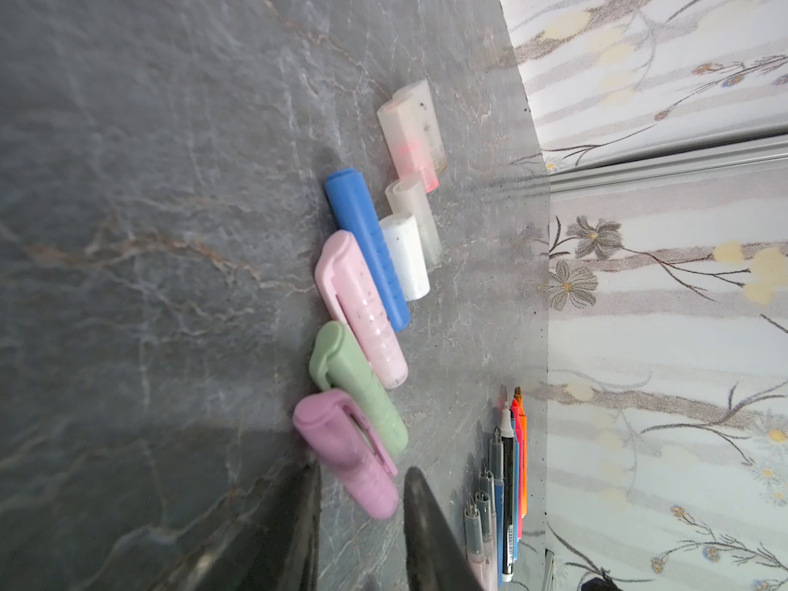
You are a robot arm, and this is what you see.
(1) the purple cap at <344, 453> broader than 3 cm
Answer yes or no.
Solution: No.
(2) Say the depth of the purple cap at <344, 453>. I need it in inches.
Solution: The purple cap at <344, 453> sits about 3.7 in away.
